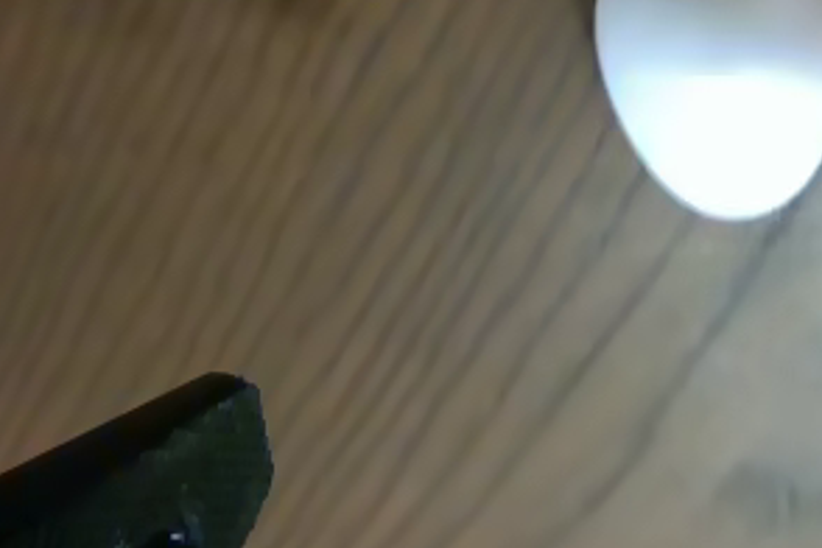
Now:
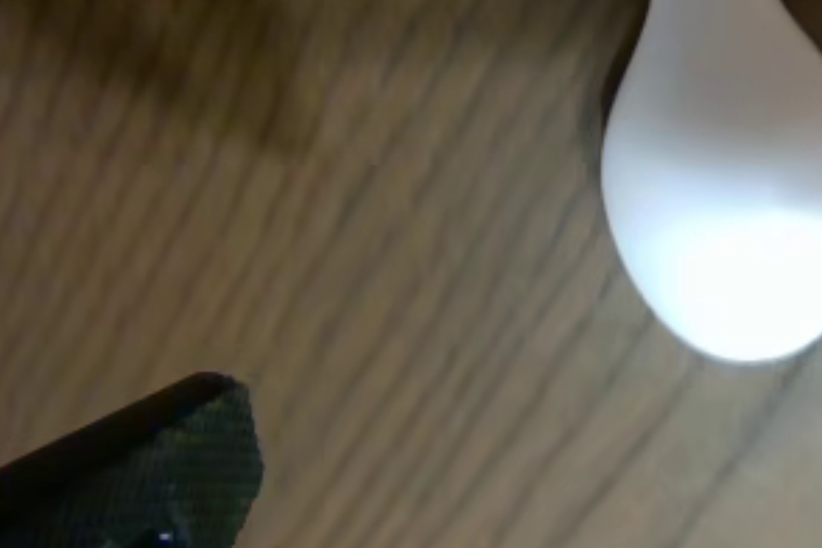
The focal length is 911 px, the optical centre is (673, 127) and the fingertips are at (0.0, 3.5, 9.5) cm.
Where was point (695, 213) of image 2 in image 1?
[682, 68]
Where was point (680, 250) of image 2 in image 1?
[670, 110]
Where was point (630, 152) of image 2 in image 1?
[622, 15]
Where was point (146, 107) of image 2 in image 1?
out of view
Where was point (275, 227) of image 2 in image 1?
[294, 90]
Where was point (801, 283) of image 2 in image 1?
[780, 144]
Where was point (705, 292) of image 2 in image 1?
[694, 151]
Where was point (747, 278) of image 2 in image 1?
[731, 132]
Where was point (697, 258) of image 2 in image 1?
[686, 118]
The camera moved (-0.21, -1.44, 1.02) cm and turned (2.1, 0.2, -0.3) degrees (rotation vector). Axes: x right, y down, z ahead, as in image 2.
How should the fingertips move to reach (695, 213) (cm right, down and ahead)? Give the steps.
Same point in image 1: (682, 68)
Lens distortion: small
Corrected for the turn = (682, 68) rotated by (-2.1, -0.2, 0.3) degrees = (679, 102)
Disparity in y = 102 - 213 = -111 px
Pixels from centre = 102 - 127 = -25 px
Depth = (focal length · move down - pixels from centre · move ahead) / disparity = (911 · (-1.44) - (-25) · 1.02) / (-111) = (-1311.84 - (-25.5)) / (-111) = -1286.34 / (-111) = 11.6 cm
Right of the camera = (x - centre x) · depth / focal length = (695 - 673) · 11.6 / 911 = 0.3 cm
Down from the camera = (y - centre y) · depth / focal length = (213 - 127) · 11.6 / 911 = 1.1 cm
From the fingertips = (right, down, depth) - fingertips = (0.3, 1.1, 11.6) - (0.0, 3.5, 9.5) = (0.3, -2.4, 2.1) cm
Between the fingers? no
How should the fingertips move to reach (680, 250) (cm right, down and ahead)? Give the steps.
Same point in image 1: (670, 110)
Lens distortion: small
Corrected for the turn = (670, 110) rotated by (-2.1, -0.2, 0.3) degrees = (667, 143)
Disparity in y = 143 - 250 = -107 px
Pixels from centre = 143 - 127 = 16 px
Depth = (focal length · move down - pixels from centre · move ahead) / disparity = (911 · (-1.44) - 16 · 1.02) / (-107) = (-1311.84 - 16.32) / (-107) = -1328.16 / (-107) = 12.4 cm
Right of the camera = (x - centre x) · depth / focal length = (680 - 673) · 12.4 / 911 = 0.1 cm
Down from the camera = (y - centre y) · depth / focal length = (250 - 127) · 12.4 / 911 = 1.7 cm
From the fingertips = (right, down, depth) - fingertips = (0.1, 1.7, 12.4) - (0.0, 3.5, 9.5) = (0.1, -1.8, 2.9) cm
Between the fingers? no
